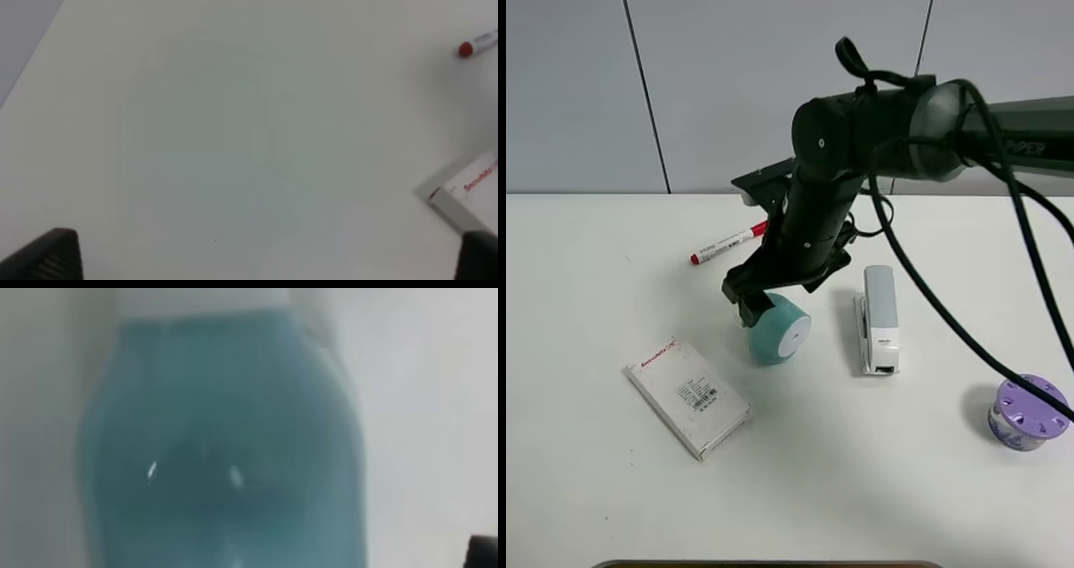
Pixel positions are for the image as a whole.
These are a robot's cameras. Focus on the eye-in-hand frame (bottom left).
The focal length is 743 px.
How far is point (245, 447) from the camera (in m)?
0.20
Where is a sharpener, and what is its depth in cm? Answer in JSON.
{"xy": [223, 479], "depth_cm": 20.5}
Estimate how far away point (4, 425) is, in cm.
21.9
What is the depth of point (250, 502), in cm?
20.5
